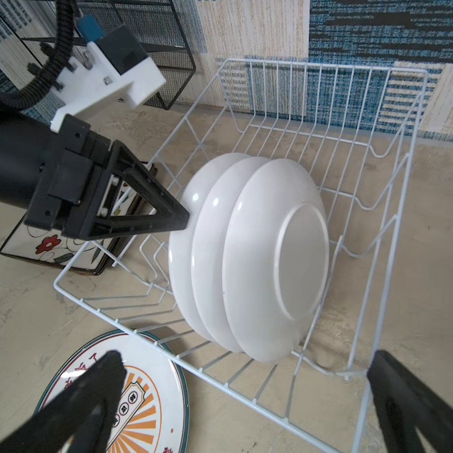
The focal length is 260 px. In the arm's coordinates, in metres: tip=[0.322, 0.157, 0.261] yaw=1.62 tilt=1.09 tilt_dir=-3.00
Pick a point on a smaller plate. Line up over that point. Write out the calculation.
Smaller plate: pixel (151, 416)
Spot straight below the gripper: (282, 401)
Offset right in the image ≈ -0.154 m
Offset up in the image ≈ -0.011 m
Image right, in the arm's axes = (cos(yaw), sin(yaw)) = (cos(1.62), sin(1.62)) = (-0.049, 0.999)
Image up, in the arm's axes = (-sin(yaw), cos(yaw)) = (-0.999, -0.049)
Move = offset right × image right + offset up × image up = -0.154 × (-0.049, 0.999) + (-0.011) × (-0.999, -0.049) = (0.019, -0.153) m
Target = tip + move = (0.322, 0.157) + (0.019, -0.153) = (0.341, 0.004) m
Distance to move = √(0.019² + (-0.153)²) = 0.154 m
Already lined up (within 0.02 m)? 0.154 ≥ 0.02, so no
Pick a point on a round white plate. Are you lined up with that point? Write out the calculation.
Round white plate: pixel (277, 236)
Spot straight below the gripper: (282, 401)
Offset right in the image ≈ 0.014 m
Offset up in the image ≈ 0.110 m
Image right, in the arm's axes = (cos(yaw), sin(yaw)) = (cos(1.62), sin(1.62)) = (-0.049, 0.999)
Image up, in the arm's axes = (-sin(yaw), cos(yaw)) = (-0.999, -0.049)
Move = offset right × image right + offset up × image up = 0.014 × (-0.049, 0.999) + 0.110 × (-0.999, -0.049) = (-0.111, 0.009) m
Target = tip + move = (0.322, 0.157) + (-0.111, 0.009) = (0.211, 0.166) m
Distance to move = √((-0.111)² + 0.009²) = 0.111 m
Lined up (within 0.02 m)? 0.111 ≥ 0.02, so no
